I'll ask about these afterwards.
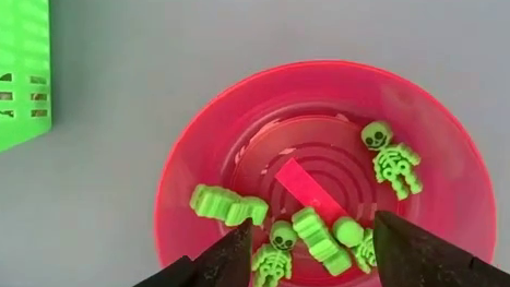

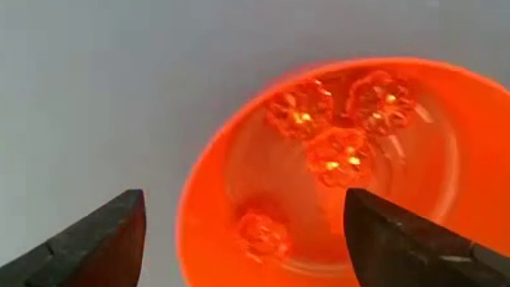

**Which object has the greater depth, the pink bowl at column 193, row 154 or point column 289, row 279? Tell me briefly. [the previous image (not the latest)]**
The more distant is point column 289, row 279.

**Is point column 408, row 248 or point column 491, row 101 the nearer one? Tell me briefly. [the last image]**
Point column 408, row 248, I think.

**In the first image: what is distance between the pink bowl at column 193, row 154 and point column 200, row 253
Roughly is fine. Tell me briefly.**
Best guess: 6 cm.

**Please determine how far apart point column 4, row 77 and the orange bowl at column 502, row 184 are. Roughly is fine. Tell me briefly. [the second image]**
Just about 19 cm.

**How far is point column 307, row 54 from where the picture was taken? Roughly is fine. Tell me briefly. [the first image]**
Depth: 16 cm.

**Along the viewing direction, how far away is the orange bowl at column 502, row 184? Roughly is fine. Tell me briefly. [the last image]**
Looks like 15 cm.

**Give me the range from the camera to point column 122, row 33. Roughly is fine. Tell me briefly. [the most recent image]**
Approximately 15 cm.

